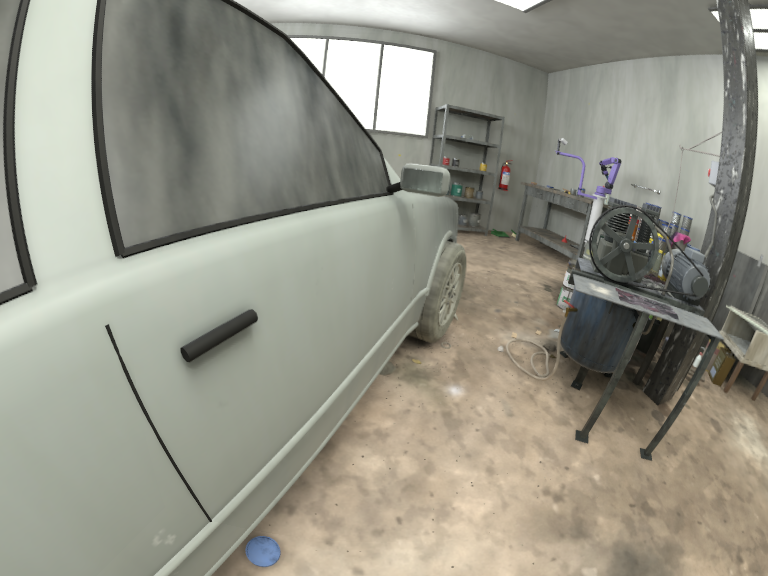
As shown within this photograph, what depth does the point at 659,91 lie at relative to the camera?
2234 millimetres

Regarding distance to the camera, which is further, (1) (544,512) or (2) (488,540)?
(1) (544,512)

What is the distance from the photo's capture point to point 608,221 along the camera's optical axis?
118.1cm

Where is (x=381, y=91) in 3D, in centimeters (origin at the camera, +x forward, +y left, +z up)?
(393.1, 3.5, 272.7)

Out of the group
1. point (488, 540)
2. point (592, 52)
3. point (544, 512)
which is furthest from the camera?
point (592, 52)

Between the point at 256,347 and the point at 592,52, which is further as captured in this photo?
the point at 592,52

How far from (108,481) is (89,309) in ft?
0.684

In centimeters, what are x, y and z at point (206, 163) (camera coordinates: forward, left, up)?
(41.3, 26.8, 18.8)

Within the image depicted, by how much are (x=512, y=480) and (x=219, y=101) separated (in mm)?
1382

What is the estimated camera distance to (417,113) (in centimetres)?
414.4

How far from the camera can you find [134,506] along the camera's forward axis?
0.866 feet

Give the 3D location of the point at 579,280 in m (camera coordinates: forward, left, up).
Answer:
(1.117, -0.770, 0.030)

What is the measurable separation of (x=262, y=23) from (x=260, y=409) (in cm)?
76.3

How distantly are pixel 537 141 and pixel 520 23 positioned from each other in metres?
2.270

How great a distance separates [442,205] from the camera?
5.069 ft

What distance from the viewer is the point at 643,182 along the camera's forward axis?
2769 mm

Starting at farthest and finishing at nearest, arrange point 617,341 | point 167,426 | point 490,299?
point 490,299 > point 617,341 > point 167,426

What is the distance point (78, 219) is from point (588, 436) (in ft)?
5.722

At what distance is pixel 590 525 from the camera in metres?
0.758

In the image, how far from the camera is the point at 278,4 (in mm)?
2663

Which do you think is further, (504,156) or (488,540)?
(504,156)

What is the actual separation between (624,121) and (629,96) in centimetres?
35.0

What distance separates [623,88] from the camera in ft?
9.011
